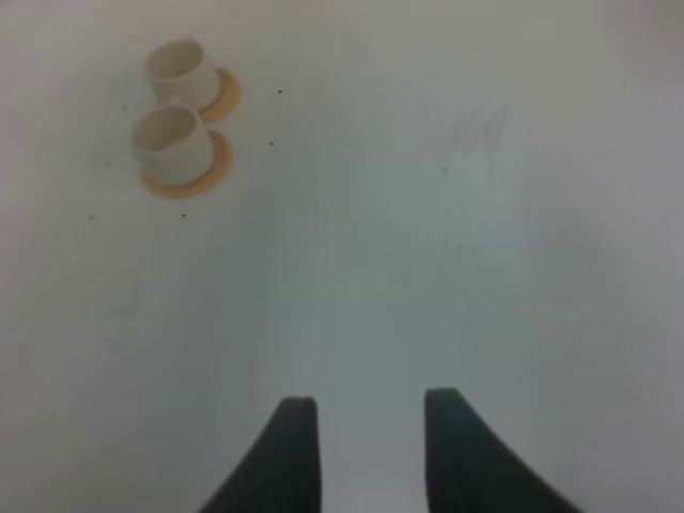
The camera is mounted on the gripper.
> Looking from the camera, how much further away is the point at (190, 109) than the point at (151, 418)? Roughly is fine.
3 inches
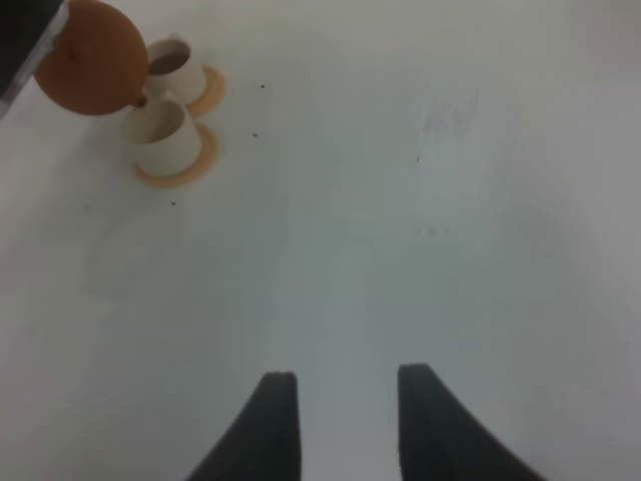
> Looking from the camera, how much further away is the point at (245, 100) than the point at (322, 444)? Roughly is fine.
6 inches
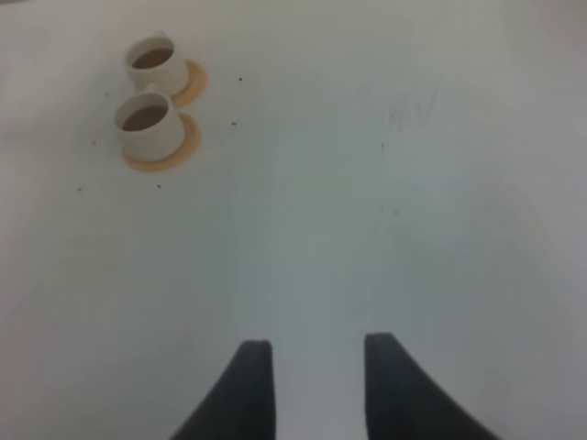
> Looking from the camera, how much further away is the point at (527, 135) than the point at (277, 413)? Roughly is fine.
3 inches
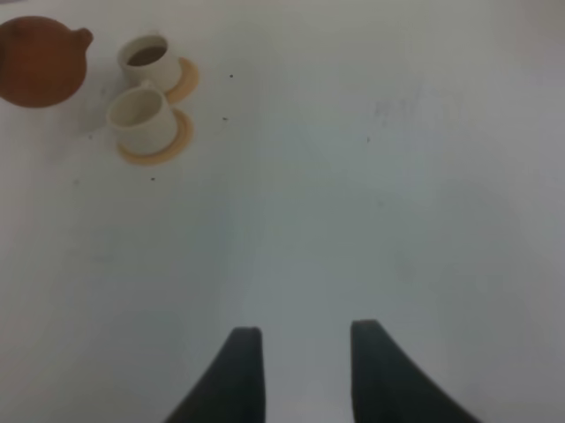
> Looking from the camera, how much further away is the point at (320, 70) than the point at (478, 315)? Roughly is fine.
6 inches
